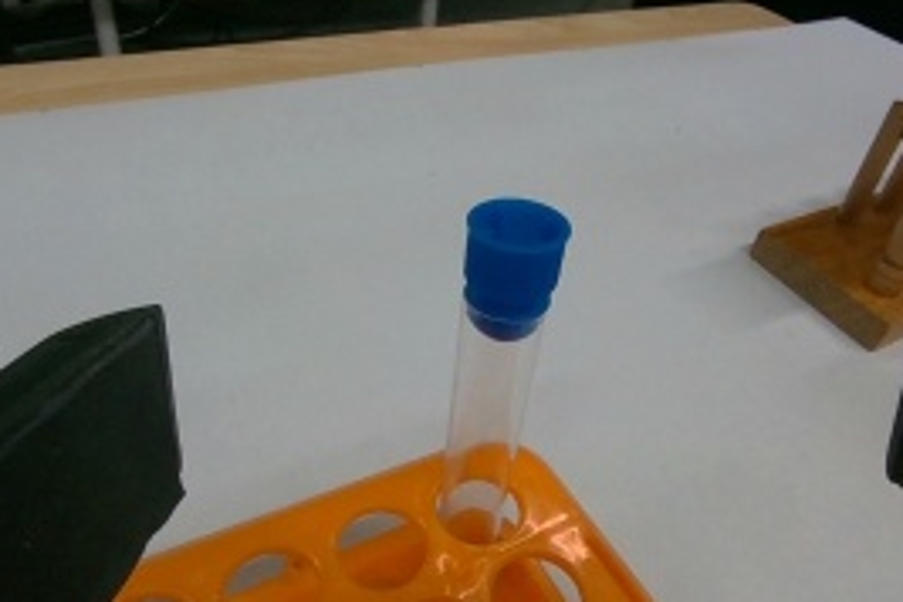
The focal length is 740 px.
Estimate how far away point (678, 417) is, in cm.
24.9
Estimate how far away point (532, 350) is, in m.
0.129
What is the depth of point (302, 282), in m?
0.277
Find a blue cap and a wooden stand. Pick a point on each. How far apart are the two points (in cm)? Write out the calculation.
Blue cap: pixel (519, 231), depth: about 11.8 cm
Wooden stand: pixel (853, 255), depth: about 31.2 cm
Gap in the image plane: about 15.8 cm
Depth gap = 31.2 - 11.8 = 19.4 cm
Total distance = sqrt(gap in the image plane^2 + depth gap^2) = sqrt(15.8^2 + 19.4^2) = 25.0 cm
